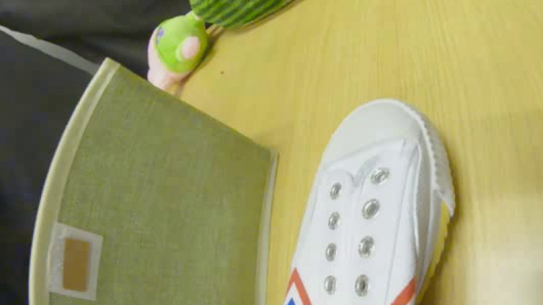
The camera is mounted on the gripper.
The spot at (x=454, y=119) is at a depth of 18cm.
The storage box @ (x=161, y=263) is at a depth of 19cm.
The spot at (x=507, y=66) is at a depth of 17cm.
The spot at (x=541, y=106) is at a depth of 14cm.
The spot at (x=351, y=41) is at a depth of 31cm.
